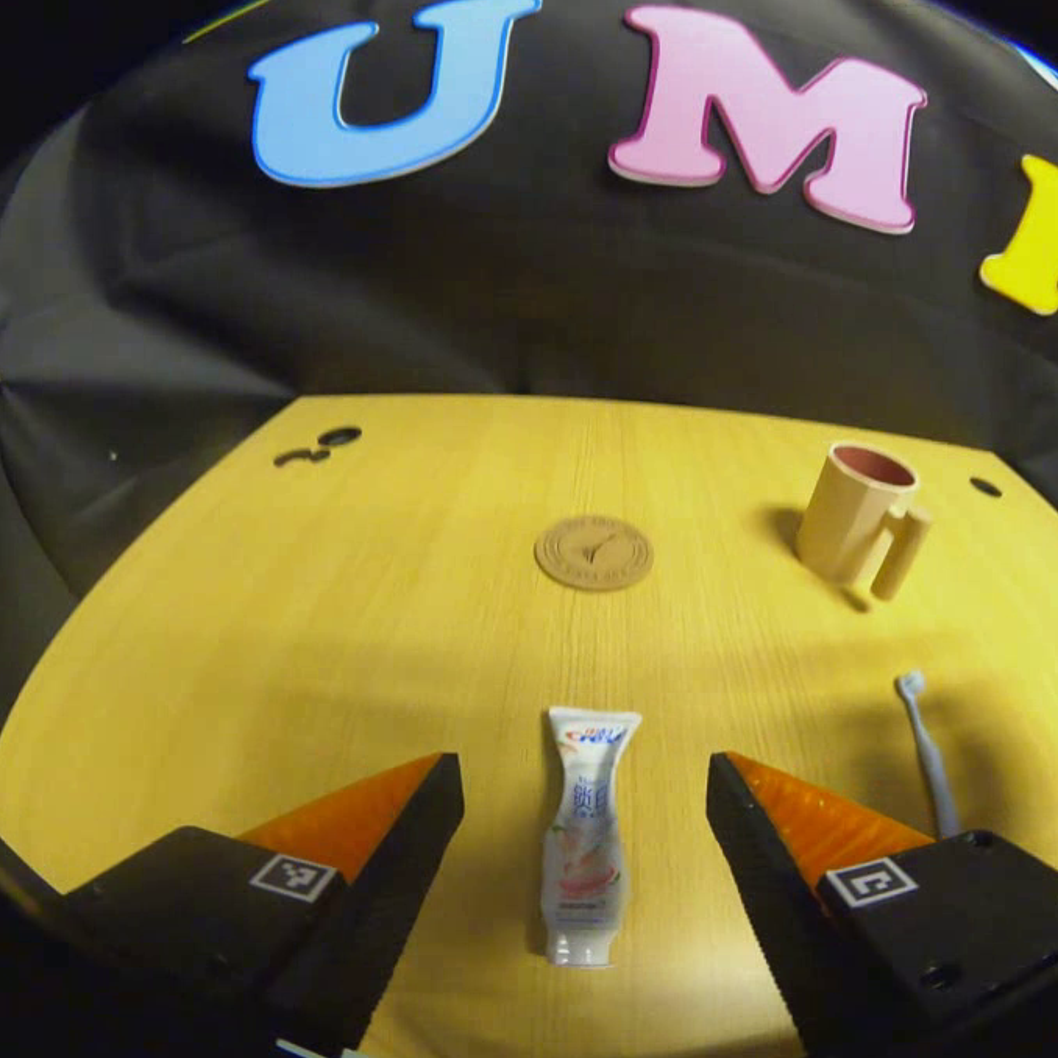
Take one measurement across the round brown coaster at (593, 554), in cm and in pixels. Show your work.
Real size ≈ 8.8 cm
Edge pixels: (536, 553), (651, 553)
Size in the image = 651 − 536 = 115 px
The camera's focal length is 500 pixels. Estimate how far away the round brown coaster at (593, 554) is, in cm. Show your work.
Depth = focal length × real size ÷ size in the image = 500 × 8.8 ÷ 115 = 38.3 cm
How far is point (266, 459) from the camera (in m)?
0.459
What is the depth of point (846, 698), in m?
0.282
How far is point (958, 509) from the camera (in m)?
0.484
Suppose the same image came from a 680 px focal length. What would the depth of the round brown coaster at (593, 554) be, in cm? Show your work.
Depth = focal length × real size ÷ size in the image = 680 × 8.8 ÷ 115 = 52.0 cm
